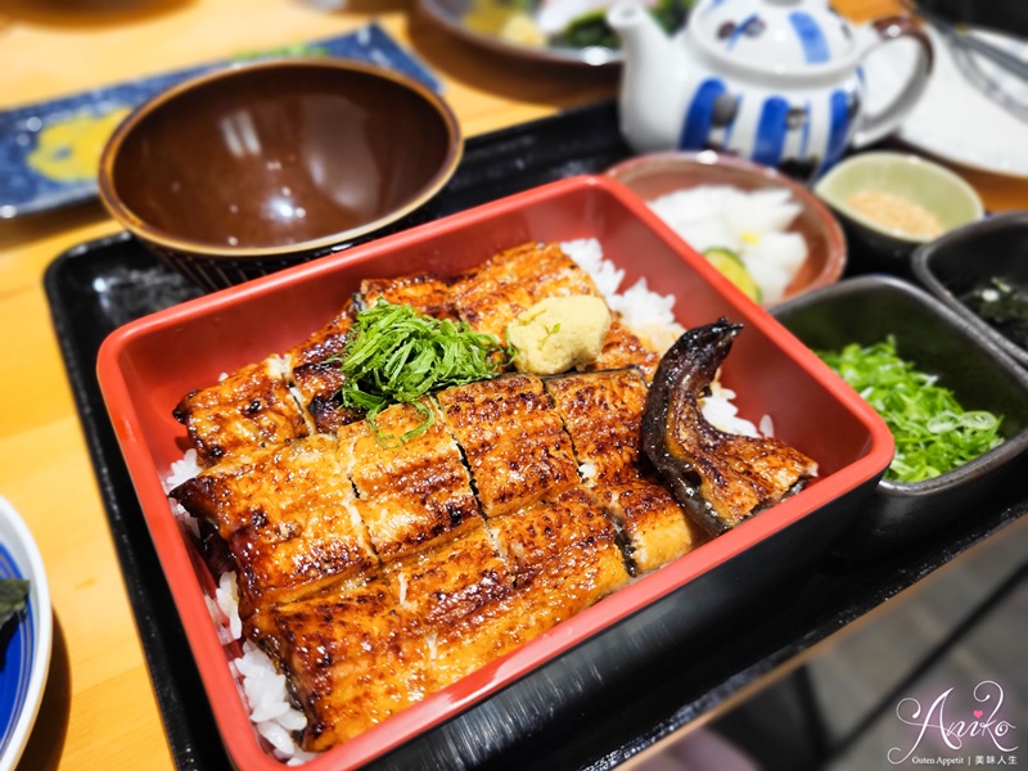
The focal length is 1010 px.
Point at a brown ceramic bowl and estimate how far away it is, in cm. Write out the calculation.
Location: (276, 163)
Edge pixels: (102, 199), (459, 130)
Size in the image = √((459 - 102)² + (199 - 130)²) = 364 px
True size ≈ 14.8 cm
Distance = focal length · true size / size in the image = 1010 · 14.8 / 364 = 41.1 cm
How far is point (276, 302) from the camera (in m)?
0.335
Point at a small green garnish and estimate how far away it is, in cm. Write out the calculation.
Location: (915, 411)
Edge pixels: (819, 351), (973, 459)
Size in the image = √((973 - 819)² + (459 - 351)²) = 188 px
True size ≈ 6.7 cm
Distance = focal length · true size / size in the image = 1010 · 6.7 / 188 = 36.0 cm
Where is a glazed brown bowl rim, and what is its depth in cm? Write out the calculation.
Location: (296, 247)
Edge pixels: (98, 185), (460, 131)
Size in the image = √((460 - 98)² + (185 - 131)²) = 366 px
True size ≈ 13.2 cm
Distance = focal length · true size / size in the image = 1010 · 13.2 / 366 = 36.4 cm
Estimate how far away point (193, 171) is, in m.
0.406
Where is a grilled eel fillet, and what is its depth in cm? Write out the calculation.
Location: (434, 544)
Edge pixels: (242, 609), (639, 459)
Size in the image = √((639 - 242)² + (609 - 459)²) = 424 px
True size ≈ 11.7 cm
Distance = focal length · true size / size in the image = 1010 · 11.7 / 424 = 27.9 cm
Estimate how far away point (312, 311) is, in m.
0.345
